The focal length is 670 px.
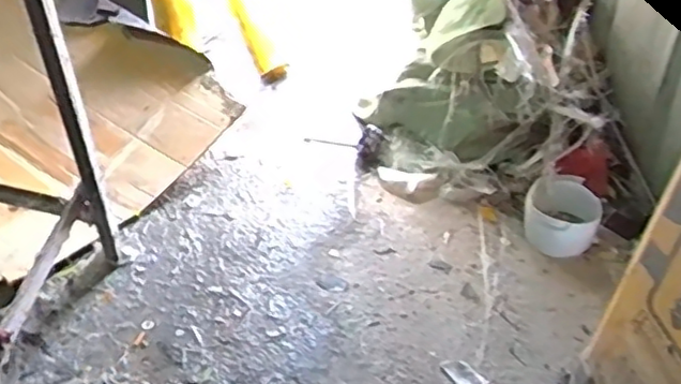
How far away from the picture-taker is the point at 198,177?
1561 mm

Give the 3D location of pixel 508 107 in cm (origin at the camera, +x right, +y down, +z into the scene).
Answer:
(37.1, -18.6, 148.7)

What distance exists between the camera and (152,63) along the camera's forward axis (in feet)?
5.464

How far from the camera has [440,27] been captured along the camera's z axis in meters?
1.548

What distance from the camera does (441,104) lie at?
1.562 metres

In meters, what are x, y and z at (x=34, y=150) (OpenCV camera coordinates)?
(-0.687, -0.093, 1.517)

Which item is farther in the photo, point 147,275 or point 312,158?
point 312,158

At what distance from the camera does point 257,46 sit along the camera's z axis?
1.949 meters

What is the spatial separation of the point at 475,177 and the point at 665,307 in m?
0.681

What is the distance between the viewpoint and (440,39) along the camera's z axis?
1555 millimetres

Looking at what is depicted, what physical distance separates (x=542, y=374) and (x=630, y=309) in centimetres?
27.6

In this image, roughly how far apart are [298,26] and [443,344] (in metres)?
1.265

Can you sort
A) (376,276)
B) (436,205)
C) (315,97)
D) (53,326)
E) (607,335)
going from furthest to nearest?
(315,97) → (436,205) → (376,276) → (53,326) → (607,335)

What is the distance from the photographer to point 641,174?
1.507 metres

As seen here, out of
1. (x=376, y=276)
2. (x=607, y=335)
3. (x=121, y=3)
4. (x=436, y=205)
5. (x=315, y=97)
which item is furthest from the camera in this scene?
(x=315, y=97)

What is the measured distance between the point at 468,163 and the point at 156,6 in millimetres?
928

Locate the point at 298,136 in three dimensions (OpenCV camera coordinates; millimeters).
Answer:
(-109, -142, 1731)

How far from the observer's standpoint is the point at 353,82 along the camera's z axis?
2178mm

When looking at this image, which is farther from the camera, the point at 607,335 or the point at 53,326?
the point at 53,326

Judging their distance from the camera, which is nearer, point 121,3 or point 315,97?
point 121,3

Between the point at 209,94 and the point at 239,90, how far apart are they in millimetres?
258

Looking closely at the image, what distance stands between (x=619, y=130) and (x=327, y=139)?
2.357 ft

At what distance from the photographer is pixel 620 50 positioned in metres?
1.549
